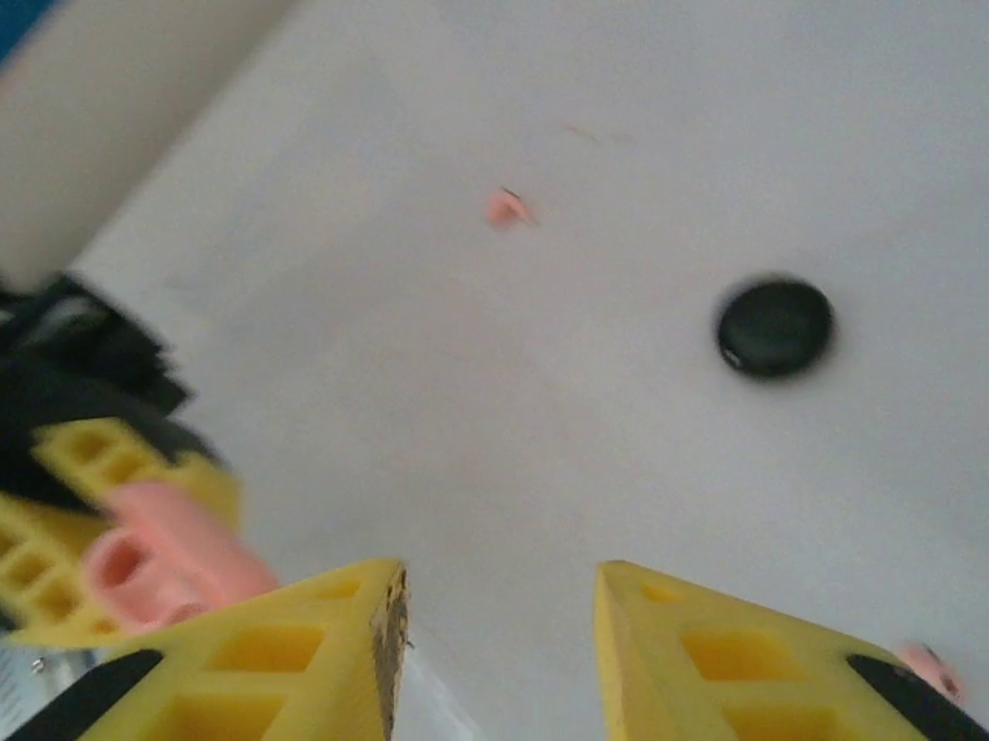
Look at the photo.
How far is the case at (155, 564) from the end effector fingertips, in inches? Tell me briefly.
Distance from the fingertips to the case: 4.9 inches.

What lateral offset separates the disc from the gripper's fingertips, in inches? Use a full sentence.
In the left-right direction, the disc is displaced from the claw by 4.7 inches right.

Given the gripper's current pointing direction, how far ahead of the fingertips is the small earbud, in inches? Use a full sentence.
Along the gripper's pointing direction, the small earbud lies ahead of the fingertips by 12.1 inches.

